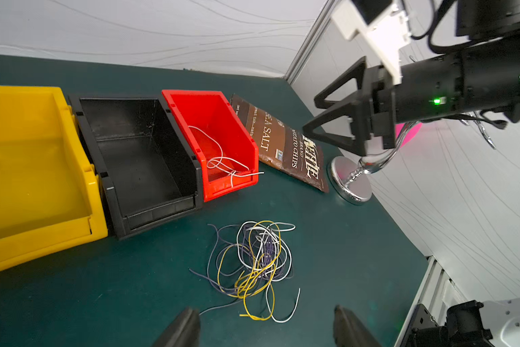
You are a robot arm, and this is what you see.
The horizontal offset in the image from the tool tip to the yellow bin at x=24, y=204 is 11.3 in to the left.
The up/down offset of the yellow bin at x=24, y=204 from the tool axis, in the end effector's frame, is 1.8 in down.
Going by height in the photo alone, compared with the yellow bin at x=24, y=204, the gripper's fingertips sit lower.
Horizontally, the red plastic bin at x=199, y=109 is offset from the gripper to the left.
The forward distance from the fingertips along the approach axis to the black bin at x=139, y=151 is 11.9 in.
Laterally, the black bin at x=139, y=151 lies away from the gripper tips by 8.3 in to the left.
